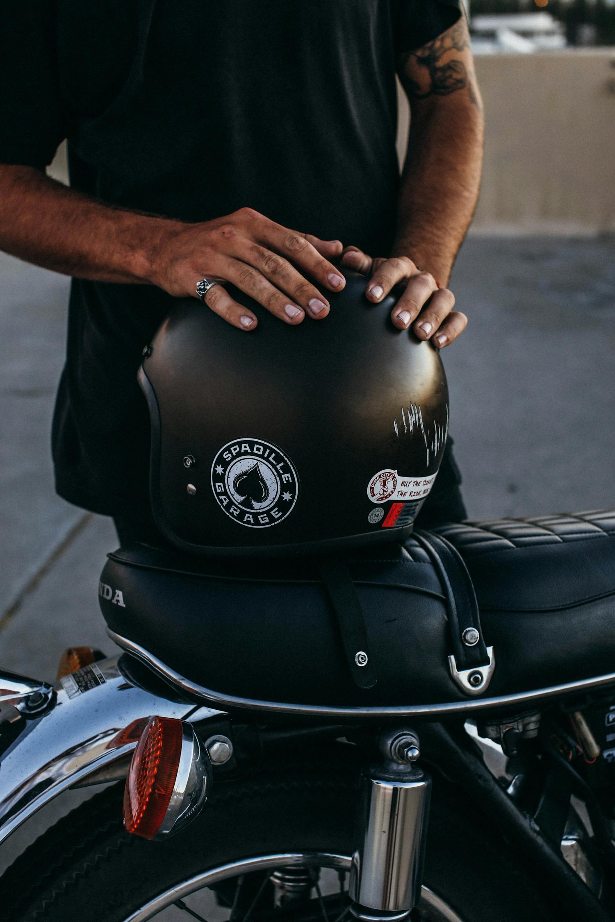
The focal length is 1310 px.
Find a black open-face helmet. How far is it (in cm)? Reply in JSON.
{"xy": [291, 428], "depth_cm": 113.3}
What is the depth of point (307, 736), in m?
1.149
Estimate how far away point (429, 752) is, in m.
1.159
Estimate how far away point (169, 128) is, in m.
1.303
